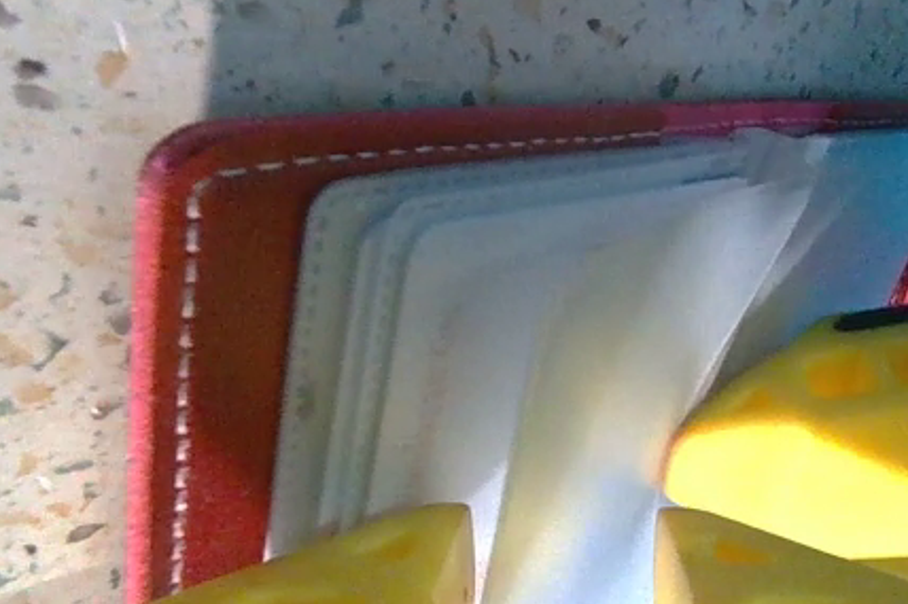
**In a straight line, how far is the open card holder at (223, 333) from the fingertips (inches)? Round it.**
2 inches from the fingertips.

